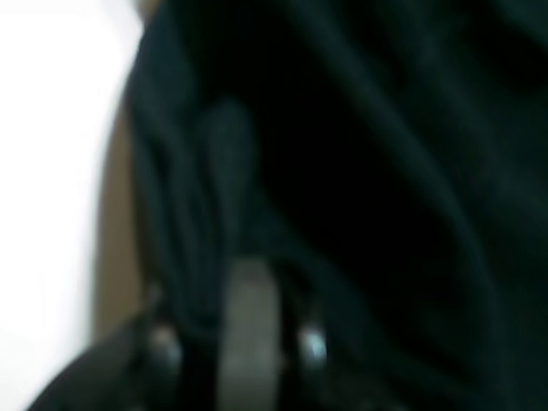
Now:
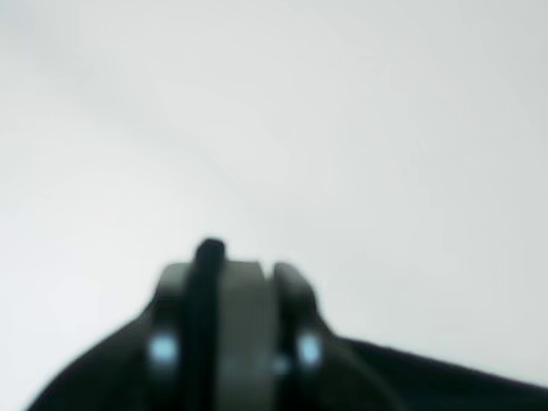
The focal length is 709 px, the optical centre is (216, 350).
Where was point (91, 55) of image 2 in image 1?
out of view
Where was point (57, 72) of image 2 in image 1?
out of view
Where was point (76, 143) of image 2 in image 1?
out of view
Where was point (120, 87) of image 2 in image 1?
out of view
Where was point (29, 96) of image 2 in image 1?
out of view
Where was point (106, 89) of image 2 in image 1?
out of view
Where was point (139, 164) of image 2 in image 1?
out of view
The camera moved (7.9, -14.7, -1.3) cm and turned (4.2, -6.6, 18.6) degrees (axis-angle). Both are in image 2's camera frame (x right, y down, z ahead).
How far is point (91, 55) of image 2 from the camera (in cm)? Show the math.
Match in image 1: out of view, so can't triangulate
Depth ≈ 21.0 cm
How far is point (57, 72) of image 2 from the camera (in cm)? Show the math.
Match in image 1: out of view, so can't triangulate
Depth ≈ 20.8 cm
